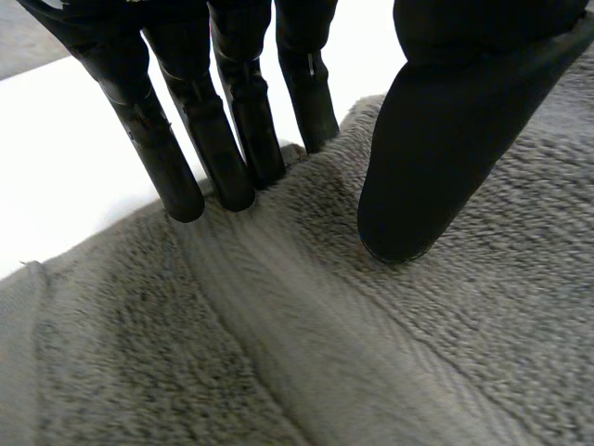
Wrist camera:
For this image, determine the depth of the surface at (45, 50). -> It's about 43.8 centimeters away.
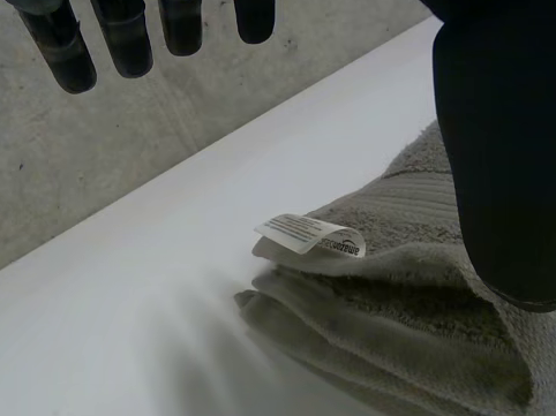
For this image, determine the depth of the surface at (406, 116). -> It's about 46.6 centimeters away.
